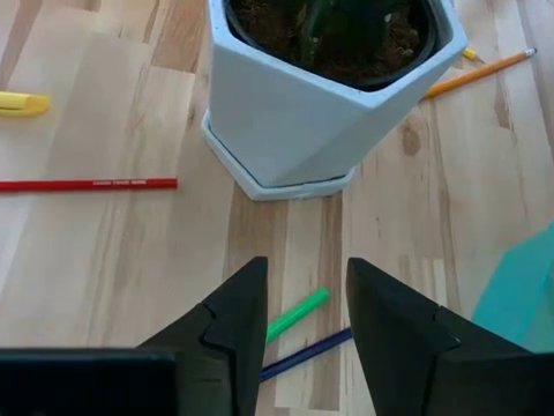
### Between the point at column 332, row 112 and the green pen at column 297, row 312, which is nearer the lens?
The point at column 332, row 112.

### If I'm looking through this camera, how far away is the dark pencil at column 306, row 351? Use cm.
25.3 cm.

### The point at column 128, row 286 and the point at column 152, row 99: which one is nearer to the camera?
The point at column 128, row 286.

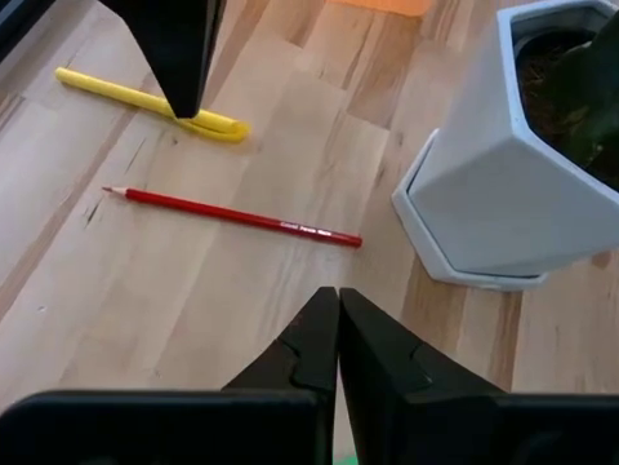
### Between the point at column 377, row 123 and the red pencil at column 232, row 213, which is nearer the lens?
The red pencil at column 232, row 213.

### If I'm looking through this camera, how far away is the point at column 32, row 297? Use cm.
23.5 cm.

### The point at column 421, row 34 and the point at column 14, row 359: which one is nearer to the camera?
The point at column 14, row 359.

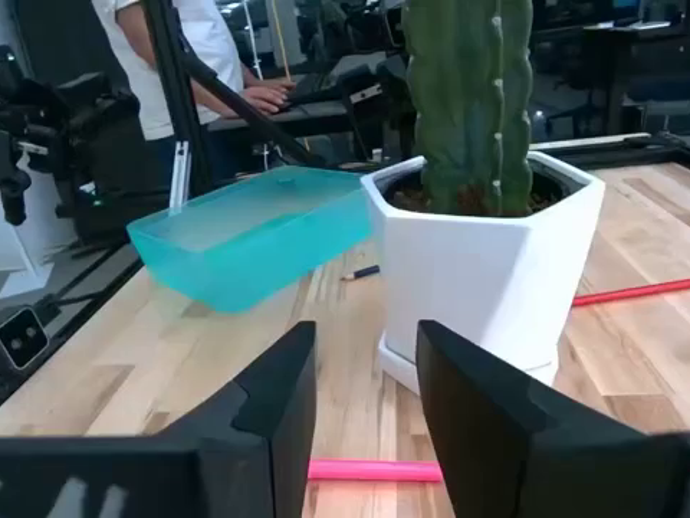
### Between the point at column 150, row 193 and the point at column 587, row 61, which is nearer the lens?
The point at column 150, row 193.

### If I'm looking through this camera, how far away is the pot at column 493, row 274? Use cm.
24.8 cm.

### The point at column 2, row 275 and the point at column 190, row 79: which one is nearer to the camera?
The point at column 190, row 79.

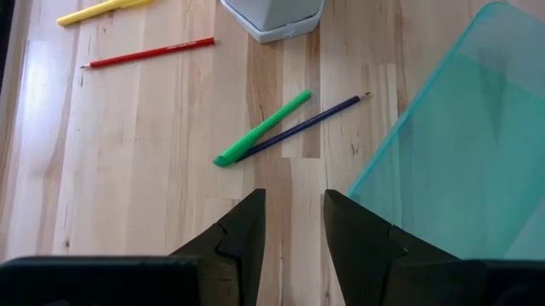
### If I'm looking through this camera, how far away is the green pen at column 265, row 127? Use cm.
31.6 cm.

